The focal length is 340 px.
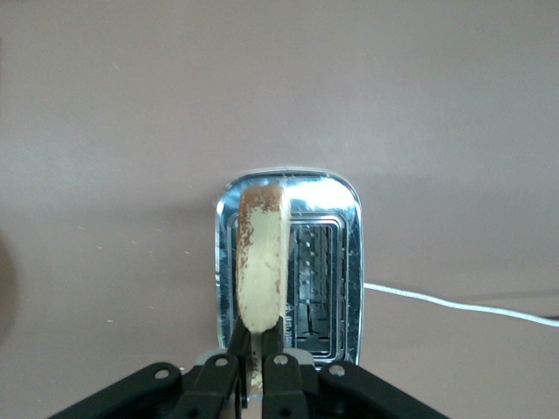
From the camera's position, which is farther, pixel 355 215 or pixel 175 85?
pixel 175 85

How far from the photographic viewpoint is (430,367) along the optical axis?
530 millimetres

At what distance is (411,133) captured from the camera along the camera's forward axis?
0.497m

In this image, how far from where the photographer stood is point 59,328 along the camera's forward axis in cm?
55.3

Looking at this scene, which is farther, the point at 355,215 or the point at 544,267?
the point at 544,267

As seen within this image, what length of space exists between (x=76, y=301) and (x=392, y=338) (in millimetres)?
513

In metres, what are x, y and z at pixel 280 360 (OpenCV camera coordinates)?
(0.000, 0.052, 0.118)

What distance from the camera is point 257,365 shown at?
14.6cm

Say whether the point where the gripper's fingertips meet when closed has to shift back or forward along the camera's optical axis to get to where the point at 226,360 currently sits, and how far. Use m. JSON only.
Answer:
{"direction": "back", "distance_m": 0.046}

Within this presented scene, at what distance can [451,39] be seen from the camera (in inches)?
18.99

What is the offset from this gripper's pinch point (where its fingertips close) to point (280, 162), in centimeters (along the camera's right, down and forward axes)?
(1.0, -13.2, 34.7)

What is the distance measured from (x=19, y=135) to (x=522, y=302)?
82.3 cm

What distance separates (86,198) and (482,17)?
65.1 cm

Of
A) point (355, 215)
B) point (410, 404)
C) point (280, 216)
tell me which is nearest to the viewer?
point (410, 404)

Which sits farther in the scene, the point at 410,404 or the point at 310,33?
the point at 310,33

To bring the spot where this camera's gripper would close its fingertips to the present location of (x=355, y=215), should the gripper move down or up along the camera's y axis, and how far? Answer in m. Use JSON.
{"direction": "up", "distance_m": 0.055}

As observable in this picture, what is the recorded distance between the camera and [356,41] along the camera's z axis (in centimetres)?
48.9

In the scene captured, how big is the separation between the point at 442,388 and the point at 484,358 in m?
0.080

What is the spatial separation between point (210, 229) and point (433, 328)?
1.252 ft

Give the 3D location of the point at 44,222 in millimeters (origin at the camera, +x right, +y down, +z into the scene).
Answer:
(-379, 18, 537)

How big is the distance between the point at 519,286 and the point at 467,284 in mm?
78

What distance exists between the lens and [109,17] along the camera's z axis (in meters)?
0.502

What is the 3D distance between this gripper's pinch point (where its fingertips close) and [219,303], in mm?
201

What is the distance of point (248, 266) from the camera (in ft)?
0.492

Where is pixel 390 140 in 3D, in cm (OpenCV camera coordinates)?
(16.2, -10.4, 50.0)

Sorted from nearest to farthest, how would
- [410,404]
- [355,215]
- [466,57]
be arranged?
1. [410,404]
2. [355,215]
3. [466,57]

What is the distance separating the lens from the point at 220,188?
0.519 meters
